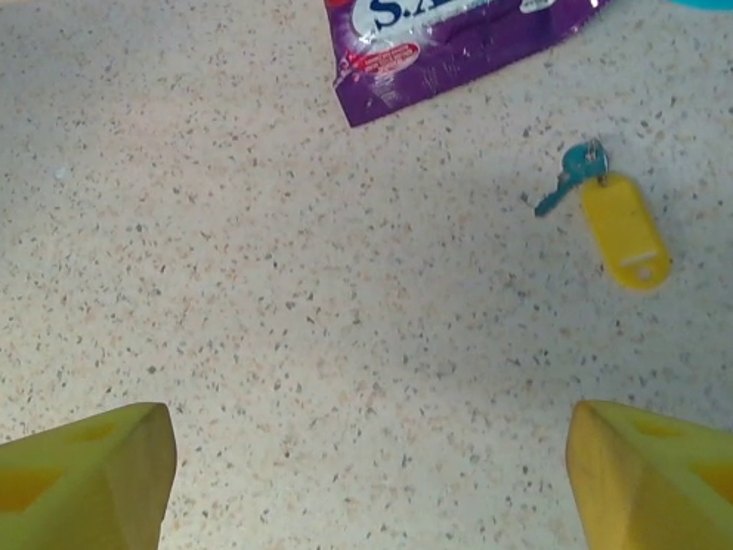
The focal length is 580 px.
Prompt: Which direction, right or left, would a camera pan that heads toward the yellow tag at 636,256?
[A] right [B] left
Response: [A] right

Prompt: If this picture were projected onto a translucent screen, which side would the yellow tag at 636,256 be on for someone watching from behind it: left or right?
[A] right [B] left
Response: [B] left

